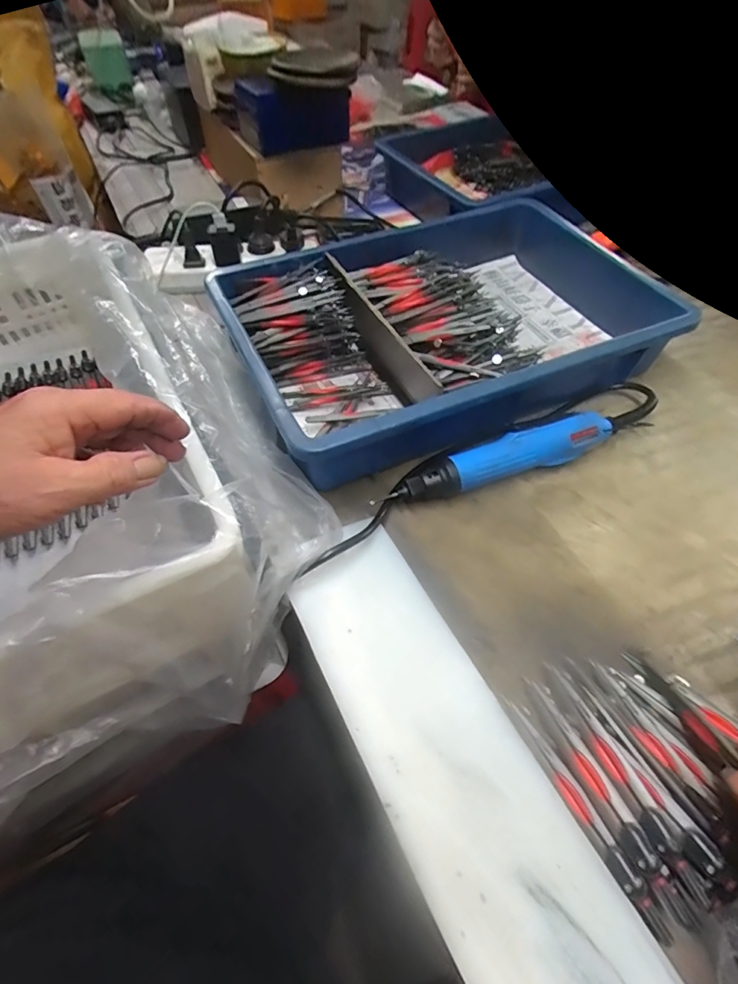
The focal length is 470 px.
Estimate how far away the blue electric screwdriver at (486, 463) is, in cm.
41.8
